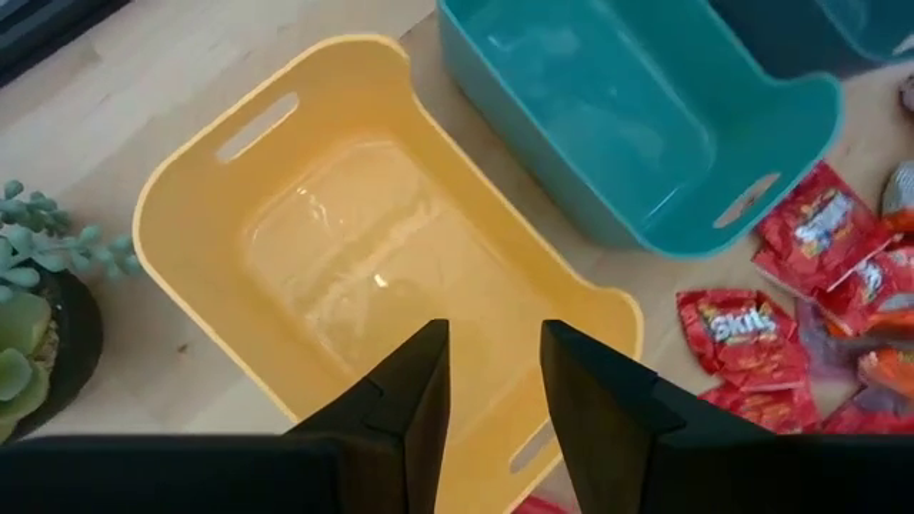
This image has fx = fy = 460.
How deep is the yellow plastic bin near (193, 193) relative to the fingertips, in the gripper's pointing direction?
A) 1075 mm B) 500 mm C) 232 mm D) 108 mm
D
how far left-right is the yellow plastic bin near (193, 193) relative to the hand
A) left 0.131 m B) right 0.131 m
A
